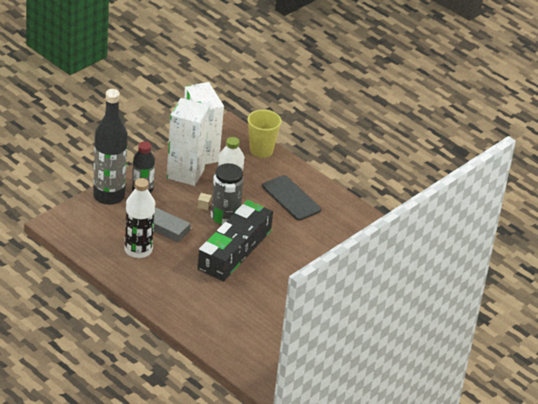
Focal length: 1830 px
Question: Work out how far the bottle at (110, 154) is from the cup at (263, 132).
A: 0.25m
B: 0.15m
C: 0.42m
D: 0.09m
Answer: C

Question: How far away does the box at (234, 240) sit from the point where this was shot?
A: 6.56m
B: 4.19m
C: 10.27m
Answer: B

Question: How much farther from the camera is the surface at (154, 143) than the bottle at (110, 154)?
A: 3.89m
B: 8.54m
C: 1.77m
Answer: C

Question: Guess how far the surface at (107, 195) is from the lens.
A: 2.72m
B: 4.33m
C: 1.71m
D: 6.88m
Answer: B

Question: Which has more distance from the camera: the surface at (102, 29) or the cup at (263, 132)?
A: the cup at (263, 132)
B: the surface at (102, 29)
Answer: B

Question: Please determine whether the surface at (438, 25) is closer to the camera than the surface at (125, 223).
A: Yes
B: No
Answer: B

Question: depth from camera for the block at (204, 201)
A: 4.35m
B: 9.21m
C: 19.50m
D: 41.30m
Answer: A

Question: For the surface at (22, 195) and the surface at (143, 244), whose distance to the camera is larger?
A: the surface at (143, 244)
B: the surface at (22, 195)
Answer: B

